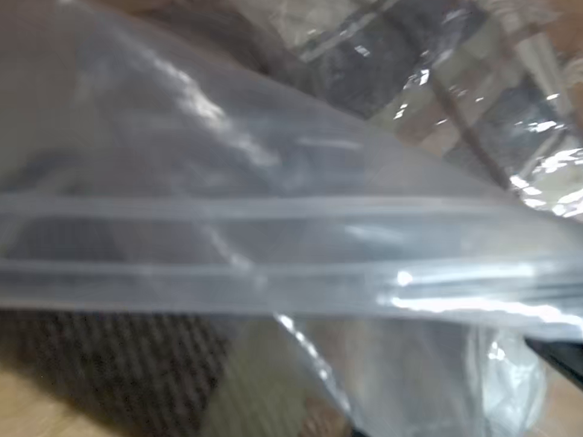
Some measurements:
### please estimate depth for the spot at pixel x=305, y=433
[inches]
3.5 inches

### does the spot at pixel x=303, y=434 sit further than 6 inches away from the lens
True or false?
false

### Can you estimate how far the spot at pixel x=303, y=434 is from the spot at pixel x=313, y=37 (inches)?
8.1 inches

### How far back from the lens is the spot at pixel x=37, y=410 (inches)?
7.8 inches

### Distance between the spot at pixel x=305, y=433 and the spot at pixel x=37, y=410 please
[inches]
6.6 inches

